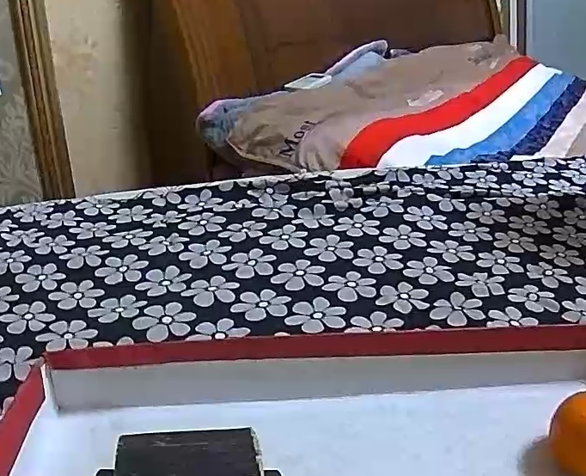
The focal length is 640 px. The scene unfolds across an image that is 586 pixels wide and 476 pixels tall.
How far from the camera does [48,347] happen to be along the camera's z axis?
368 millimetres

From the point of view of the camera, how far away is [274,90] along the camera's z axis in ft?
4.482

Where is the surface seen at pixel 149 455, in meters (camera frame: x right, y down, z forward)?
(-0.031, 0.048, 0.133)

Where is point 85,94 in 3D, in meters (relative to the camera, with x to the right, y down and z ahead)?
(-0.373, -0.273, 1.129)

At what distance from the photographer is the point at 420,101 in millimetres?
1330

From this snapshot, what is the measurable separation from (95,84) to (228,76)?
0.261 meters

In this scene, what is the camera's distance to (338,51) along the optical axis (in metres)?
1.572

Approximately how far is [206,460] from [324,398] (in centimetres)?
18.8

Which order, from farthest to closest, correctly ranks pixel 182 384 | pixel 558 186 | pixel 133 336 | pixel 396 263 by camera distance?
pixel 558 186 > pixel 396 263 > pixel 133 336 > pixel 182 384

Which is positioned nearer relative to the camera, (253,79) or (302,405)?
(302,405)

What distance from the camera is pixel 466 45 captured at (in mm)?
1899

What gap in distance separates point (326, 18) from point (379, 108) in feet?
1.467

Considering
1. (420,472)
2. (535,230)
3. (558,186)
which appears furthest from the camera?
(558,186)

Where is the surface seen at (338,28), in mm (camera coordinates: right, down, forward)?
(128, -532, 1577)

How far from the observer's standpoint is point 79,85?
1113 millimetres

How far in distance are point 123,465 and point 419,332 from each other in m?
0.209

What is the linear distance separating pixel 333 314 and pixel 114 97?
0.922 meters

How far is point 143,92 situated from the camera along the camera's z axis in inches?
49.09

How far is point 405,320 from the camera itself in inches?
15.55

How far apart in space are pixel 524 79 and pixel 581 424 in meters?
1.669

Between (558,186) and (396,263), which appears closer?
(396,263)

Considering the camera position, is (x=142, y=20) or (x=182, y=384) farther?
(x=142, y=20)

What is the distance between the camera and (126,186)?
1.258m
